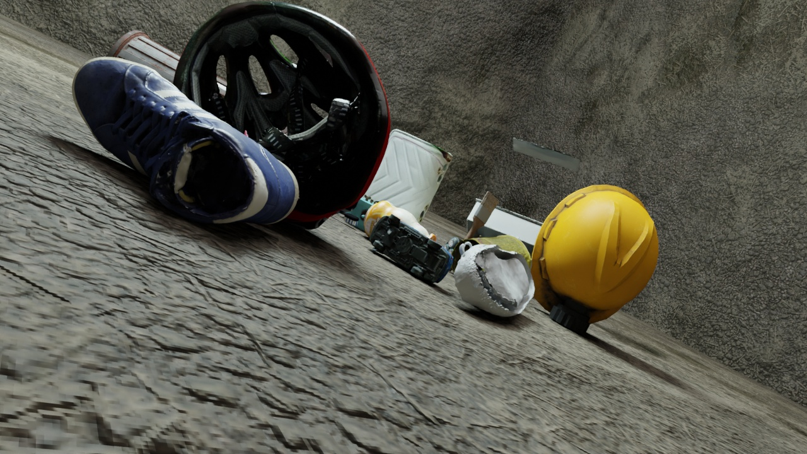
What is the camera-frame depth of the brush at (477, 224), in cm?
94.9
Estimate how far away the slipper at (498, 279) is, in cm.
76.0
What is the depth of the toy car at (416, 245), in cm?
74.7
